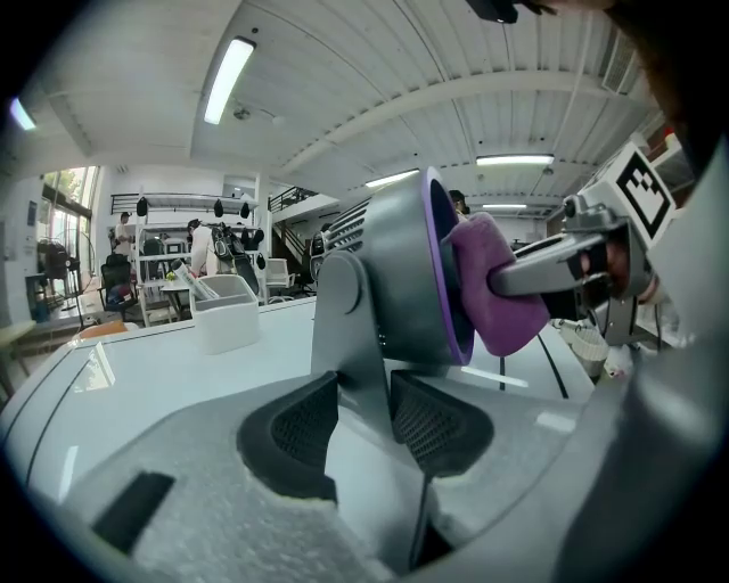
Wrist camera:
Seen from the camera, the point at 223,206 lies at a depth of 2.2 m.
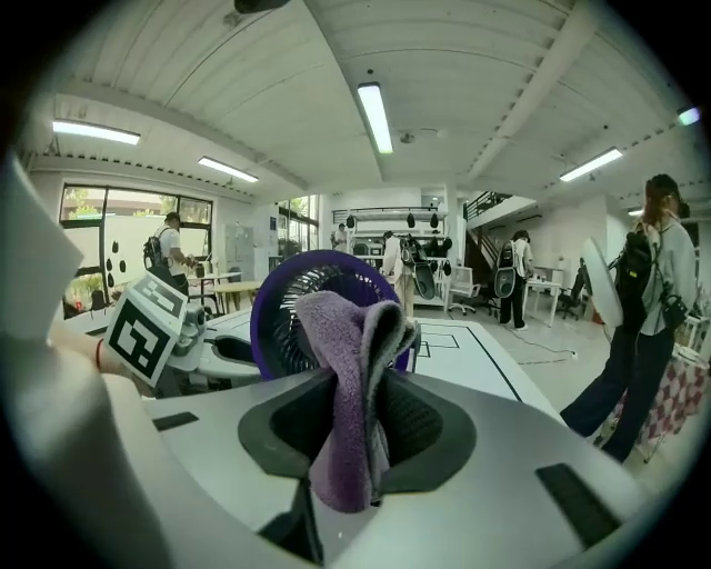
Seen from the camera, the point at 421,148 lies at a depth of 2.2 m.
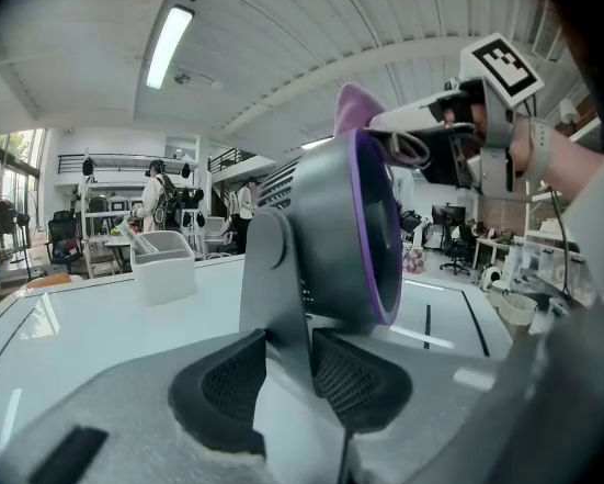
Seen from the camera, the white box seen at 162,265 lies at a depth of 0.2 m.
